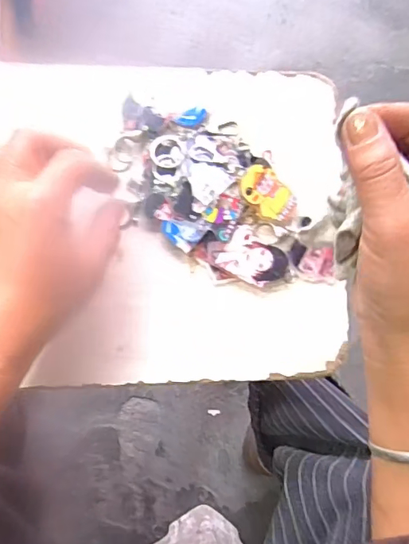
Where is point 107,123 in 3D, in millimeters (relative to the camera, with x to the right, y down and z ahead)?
(-70, -107, 354)

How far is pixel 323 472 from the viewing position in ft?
1.217

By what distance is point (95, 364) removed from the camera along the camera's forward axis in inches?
13.16

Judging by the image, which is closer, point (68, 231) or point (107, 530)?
point (68, 231)

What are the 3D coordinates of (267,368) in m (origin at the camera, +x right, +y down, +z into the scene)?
(0.046, 0.071, 0.351)

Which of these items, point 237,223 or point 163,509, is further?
point 163,509

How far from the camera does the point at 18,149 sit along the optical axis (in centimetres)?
26.3

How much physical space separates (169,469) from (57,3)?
0.789m

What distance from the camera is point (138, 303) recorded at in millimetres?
347

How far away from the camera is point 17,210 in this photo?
243 mm

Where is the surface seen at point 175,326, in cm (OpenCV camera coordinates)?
(-2.1, 4.0, 34.9)

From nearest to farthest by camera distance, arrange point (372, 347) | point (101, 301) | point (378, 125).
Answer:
point (378, 125) → point (372, 347) → point (101, 301)

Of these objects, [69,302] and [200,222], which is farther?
[200,222]

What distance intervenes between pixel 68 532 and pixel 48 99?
64.2 centimetres

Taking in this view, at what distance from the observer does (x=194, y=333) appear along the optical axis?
0.350 metres

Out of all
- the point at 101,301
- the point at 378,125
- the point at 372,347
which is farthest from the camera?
the point at 101,301

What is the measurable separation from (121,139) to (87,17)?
60.4 centimetres

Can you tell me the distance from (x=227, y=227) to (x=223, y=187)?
29 mm

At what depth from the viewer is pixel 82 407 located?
73.3 centimetres

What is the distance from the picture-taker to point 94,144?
35.1cm

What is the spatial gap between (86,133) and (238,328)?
0.589ft

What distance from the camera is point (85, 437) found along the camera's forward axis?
735mm

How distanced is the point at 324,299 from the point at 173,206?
0.432 ft
